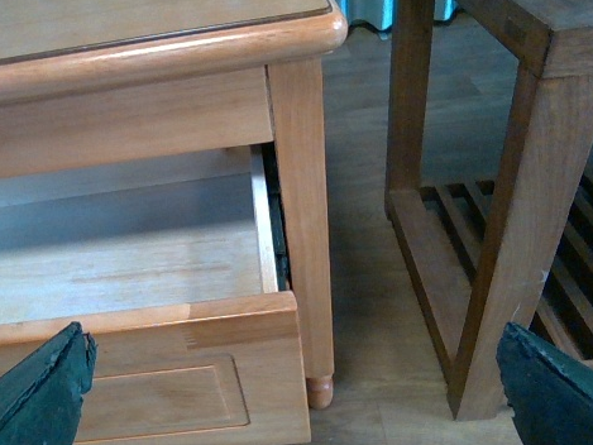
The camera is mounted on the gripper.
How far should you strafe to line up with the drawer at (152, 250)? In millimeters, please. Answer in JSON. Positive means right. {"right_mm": -91}
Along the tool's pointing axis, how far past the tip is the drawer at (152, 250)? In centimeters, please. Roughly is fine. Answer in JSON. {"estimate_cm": 31}
